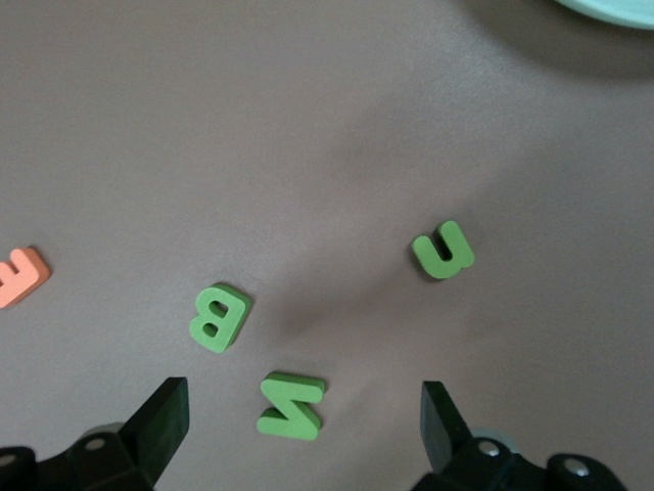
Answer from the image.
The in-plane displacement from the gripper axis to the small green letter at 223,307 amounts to 45 millimetres to the left and 29 millimetres up.
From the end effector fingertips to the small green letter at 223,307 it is 69 millimetres.
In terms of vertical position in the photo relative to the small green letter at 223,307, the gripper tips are further down.
